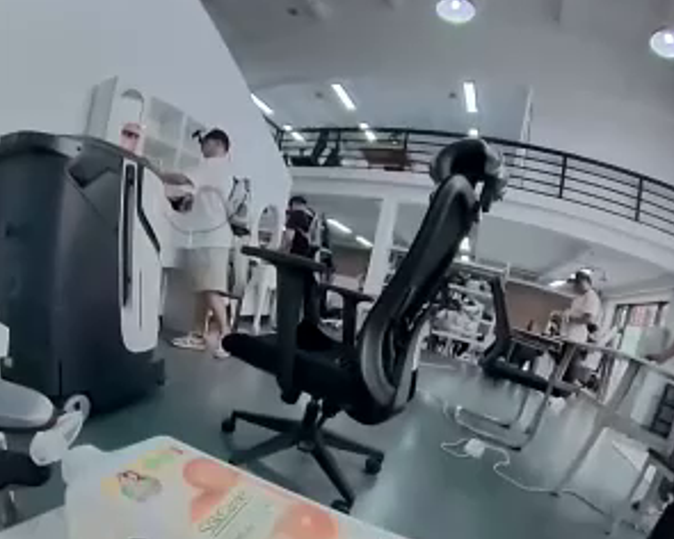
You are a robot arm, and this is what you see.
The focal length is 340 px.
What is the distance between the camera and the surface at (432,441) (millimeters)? About 1730 mm.
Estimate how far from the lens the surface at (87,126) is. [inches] About 83.3 in.
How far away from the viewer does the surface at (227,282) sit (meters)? About 2.279 m.
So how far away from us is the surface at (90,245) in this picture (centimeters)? About 102.8 cm.
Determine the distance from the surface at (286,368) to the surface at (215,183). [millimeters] About 1699 mm.
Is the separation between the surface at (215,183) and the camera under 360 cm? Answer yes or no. Yes.
